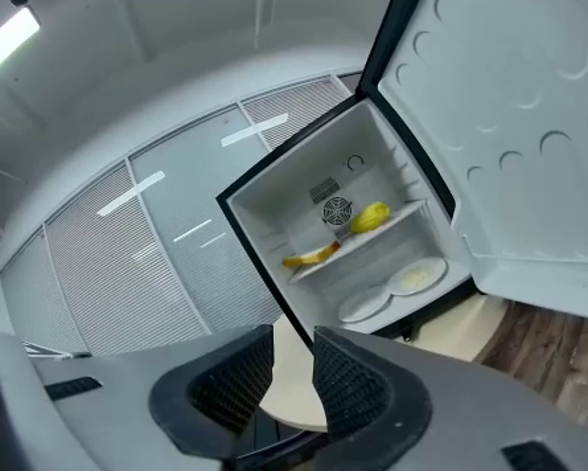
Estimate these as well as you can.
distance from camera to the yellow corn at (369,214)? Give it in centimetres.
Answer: 42.1 centimetres
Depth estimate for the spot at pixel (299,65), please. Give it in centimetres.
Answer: 180.0 centimetres
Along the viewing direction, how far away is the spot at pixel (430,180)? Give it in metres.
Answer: 0.320 metres
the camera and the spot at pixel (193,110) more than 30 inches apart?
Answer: yes
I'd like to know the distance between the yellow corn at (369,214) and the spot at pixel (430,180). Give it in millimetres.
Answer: 144 millimetres
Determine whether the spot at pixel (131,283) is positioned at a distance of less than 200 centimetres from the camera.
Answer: yes
